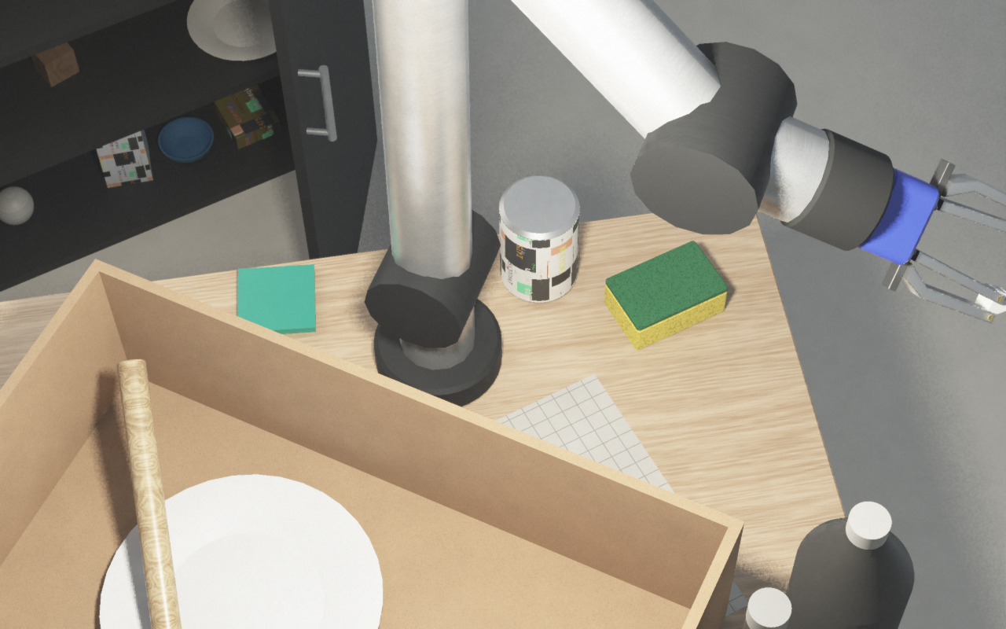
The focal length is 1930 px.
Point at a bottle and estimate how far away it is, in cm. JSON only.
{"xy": [851, 574], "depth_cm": 138.4}
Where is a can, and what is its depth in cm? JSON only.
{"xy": [538, 238], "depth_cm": 175.4}
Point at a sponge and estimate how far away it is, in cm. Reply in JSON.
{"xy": [665, 295], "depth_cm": 180.0}
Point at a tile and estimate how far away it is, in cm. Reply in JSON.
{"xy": [278, 298], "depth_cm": 184.0}
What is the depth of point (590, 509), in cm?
159.9
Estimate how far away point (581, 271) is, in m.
1.864
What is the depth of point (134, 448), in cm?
164.4
